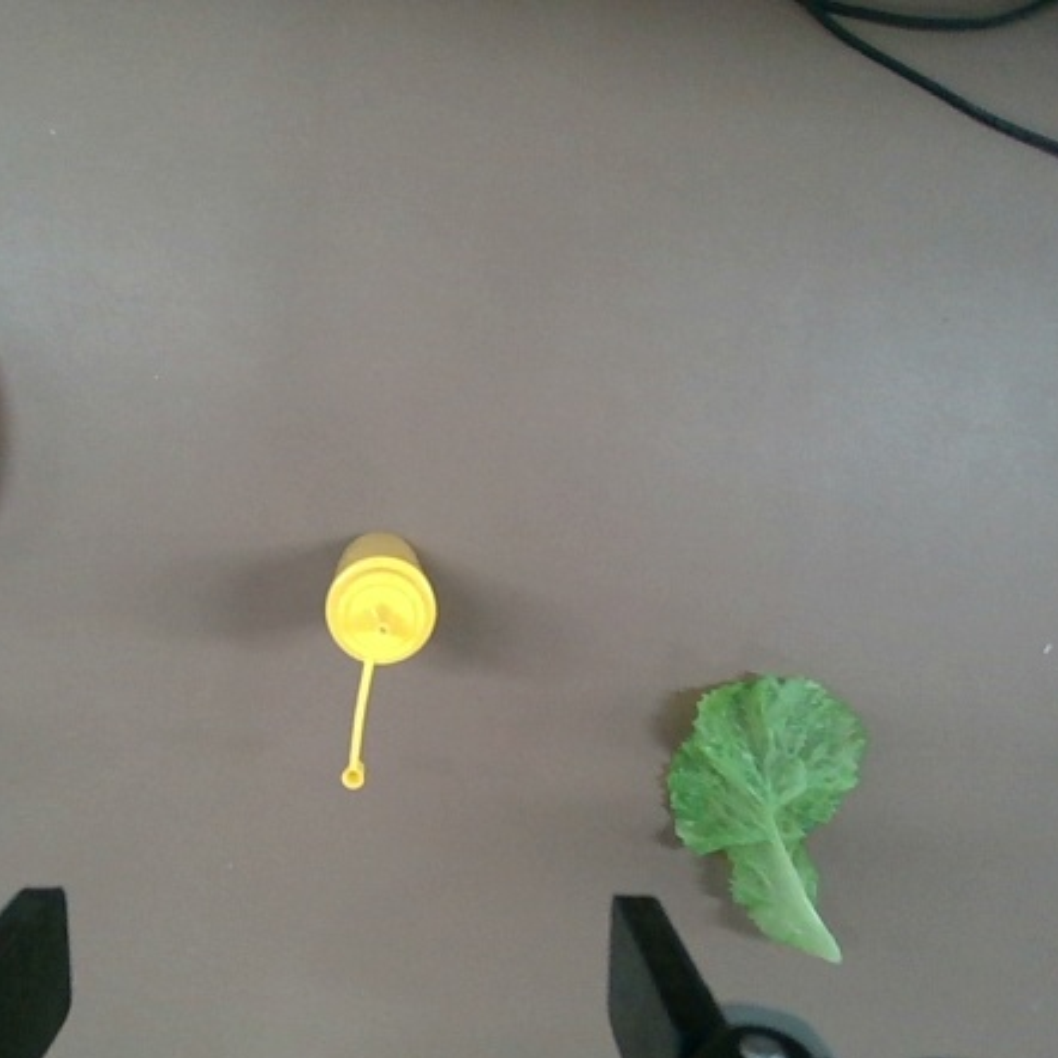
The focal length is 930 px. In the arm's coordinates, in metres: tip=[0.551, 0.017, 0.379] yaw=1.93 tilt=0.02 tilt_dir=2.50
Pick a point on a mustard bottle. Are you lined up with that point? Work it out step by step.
Mustard bottle: pixel (381, 602)
Where the gripper would land: (370, 660)
Offset right in the image ≈ 0.005 m
Offset up in the image ≈ 0.026 m
Image right, in the arm's axes = (cos(yaw), sin(yaw)) = (cos(1.93), sin(1.93)) = (-0.352, 0.936)
Image up, in the arm's axes = (-sin(yaw), cos(yaw)) = (-0.936, -0.352)
Move = offset right · image right + offset up · image up = 0.005 · (-0.352, 0.936) + 0.026 · (-0.936, -0.352) = (-0.026, -0.004) m
Target = tip + move = (0.551, 0.017) + (-0.026, -0.004) = (0.525, 0.013) m
Distance to move = √((-0.026)² + (-0.004)²) = 0.026 m
Lined up (within 0.02 m)? 0.026 ≥ 0.02, so no
